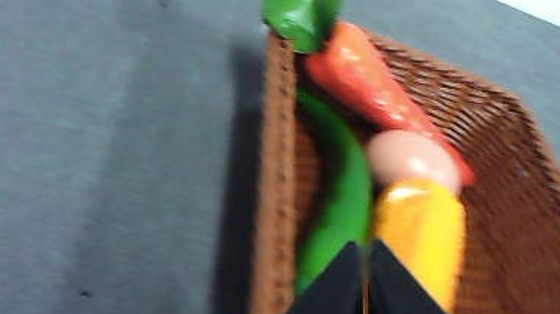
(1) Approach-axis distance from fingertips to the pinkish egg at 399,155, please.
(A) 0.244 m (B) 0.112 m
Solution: (A) 0.244 m
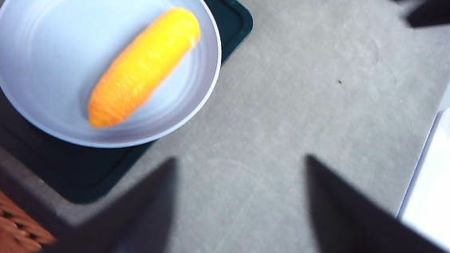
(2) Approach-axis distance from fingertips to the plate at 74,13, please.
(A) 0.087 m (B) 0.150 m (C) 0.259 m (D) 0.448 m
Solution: (C) 0.259 m
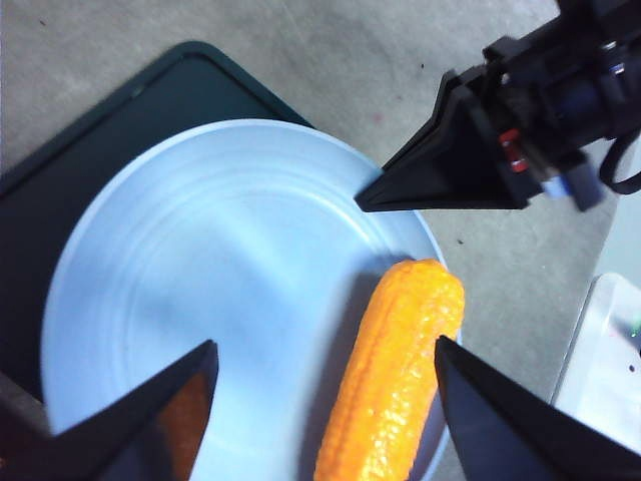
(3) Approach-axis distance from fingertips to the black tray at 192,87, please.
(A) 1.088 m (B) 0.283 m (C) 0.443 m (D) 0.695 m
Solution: (B) 0.283 m
